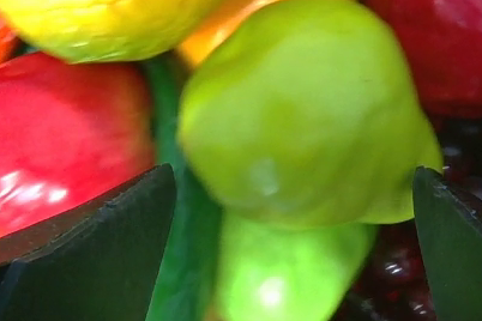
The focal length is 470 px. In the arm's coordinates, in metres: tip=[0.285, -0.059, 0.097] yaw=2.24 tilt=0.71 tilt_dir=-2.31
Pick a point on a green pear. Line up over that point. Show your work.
Green pear: pixel (299, 111)
Where the gripper would land: (291, 179)
Gap right in the picture: about 0.006 m
Gap up in the picture: about 0.026 m
Picture right, in the arm's axes = (cos(yaw), sin(yaw)) = (cos(2.24), sin(2.24)) = (-0.620, 0.784)
Picture up, in the arm's axes = (-sin(yaw), cos(yaw)) = (-0.784, -0.620)
Move = gap right * picture right + gap up * picture up = 0.006 * (-0.620, 0.784) + 0.026 * (-0.784, -0.620) = (-0.024, -0.011) m
New position = tip + move = (0.285, -0.059) + (-0.024, -0.011) = (0.261, -0.070) m
Length of the move = sqrt((-0.024)^2 + (-0.011)^2) = 0.026 m
Lined up before the move (within 0.02 m)? 0.026 >= 0.02, so no
